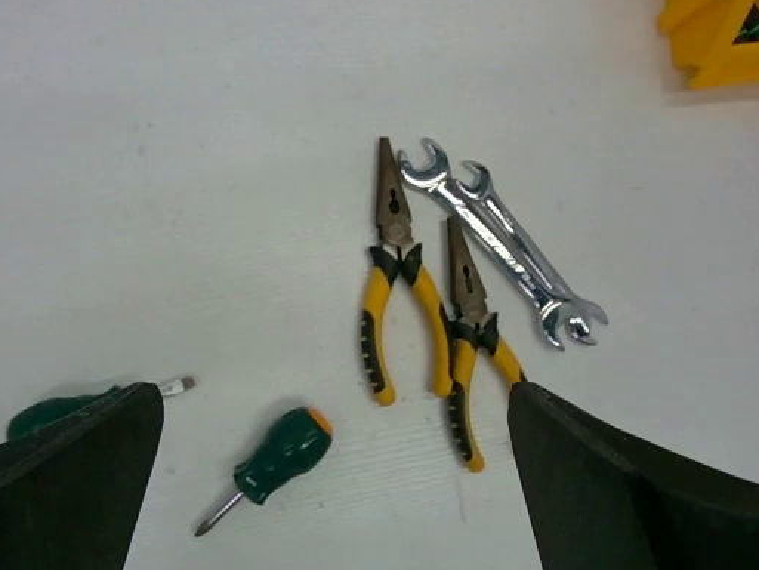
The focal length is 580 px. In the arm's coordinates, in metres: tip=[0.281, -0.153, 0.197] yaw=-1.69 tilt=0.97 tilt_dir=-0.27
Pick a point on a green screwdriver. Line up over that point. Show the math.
Green screwdriver: pixel (275, 456)
Where the gripper would land: (275, 382)
Offset right in the image ≈ -0.001 m
Offset up in the image ≈ -0.040 m
Image right, in the arm's axes = (cos(yaw), sin(yaw)) = (cos(-1.69), sin(-1.69)) = (-0.119, -0.993)
Image up, in the arm's axes = (-sin(yaw), cos(yaw)) = (0.993, -0.119)
Move = offset right × image right + offset up × image up = -0.001 × (-0.119, -0.993) + (-0.040) × (0.993, -0.119) = (-0.040, 0.006) m
New position = tip + move = (0.281, -0.153) + (-0.040, 0.006) = (0.241, -0.147) m
Distance to move = √((-0.040)² + 0.006²) = 0.040 m
Lined up already (within 0.02 m)? 0.040 ≥ 0.02, so no
